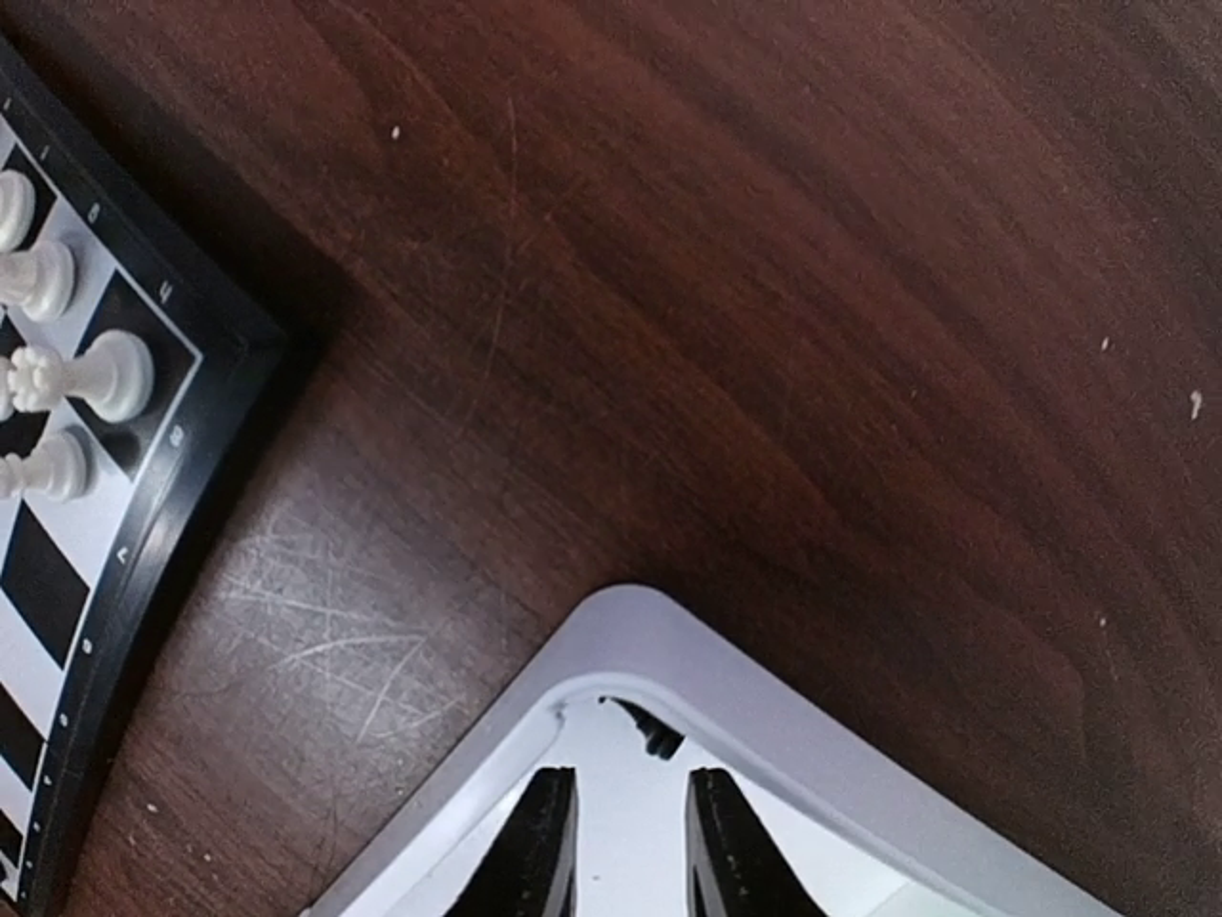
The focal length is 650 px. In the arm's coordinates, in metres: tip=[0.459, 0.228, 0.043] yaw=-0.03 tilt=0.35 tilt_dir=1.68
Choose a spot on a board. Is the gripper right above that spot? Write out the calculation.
Board: pixel (86, 562)
Going straight down, the gripper lands at: (637, 730)
Offset right in the picture ≈ -0.120 m
Offset up in the picture ≈ 0.031 m
Picture right, in the arm's axes = (cos(yaw), sin(yaw)) = (cos(-0.03), sin(-0.03)) = (1.000, -0.030)
Picture up, in the arm's axes = (-sin(yaw), cos(yaw)) = (0.030, 1.000)
Move = offset right × picture right + offset up × picture up = -0.120 × (1.000, -0.030) + 0.031 × (0.030, 1.000) = (-0.119, 0.035) m
Target = tip + move = (0.459, 0.228) + (-0.119, 0.035) = (0.340, 0.263) m
Length of the move = √((-0.119)² + 0.035²) = 0.124 m
Lined up (within 0.02 m)? 0.124 ≥ 0.02, so no
